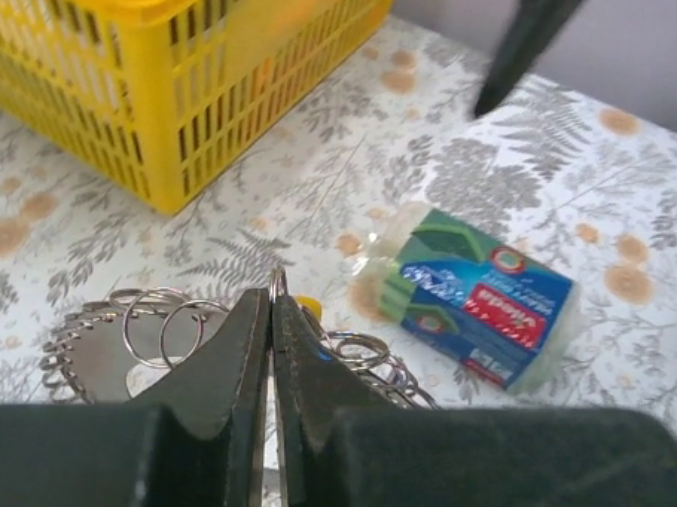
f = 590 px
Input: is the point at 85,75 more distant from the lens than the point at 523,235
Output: No
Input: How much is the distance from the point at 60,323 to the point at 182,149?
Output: ~16.1 cm
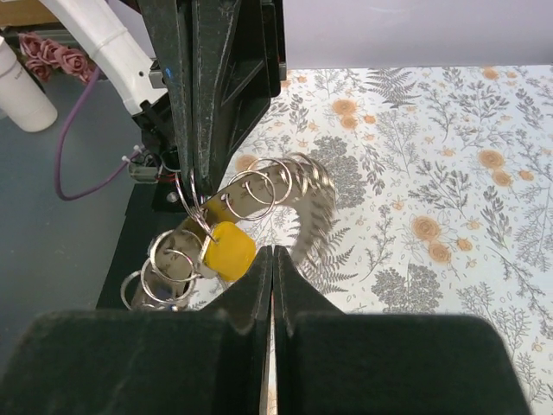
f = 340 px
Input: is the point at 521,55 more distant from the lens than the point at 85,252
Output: Yes
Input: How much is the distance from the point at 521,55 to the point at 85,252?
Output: ~92.8 cm
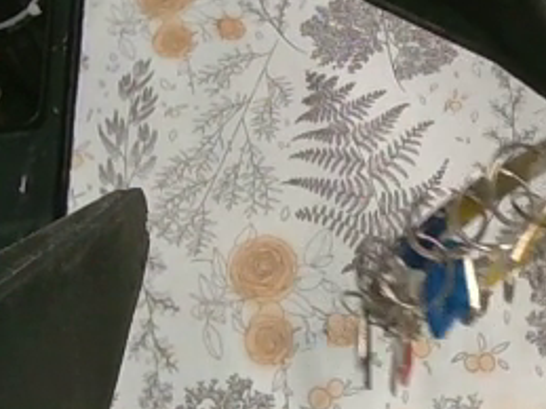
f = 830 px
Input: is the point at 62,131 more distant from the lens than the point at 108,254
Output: Yes
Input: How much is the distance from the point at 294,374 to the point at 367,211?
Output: ~10.3 cm
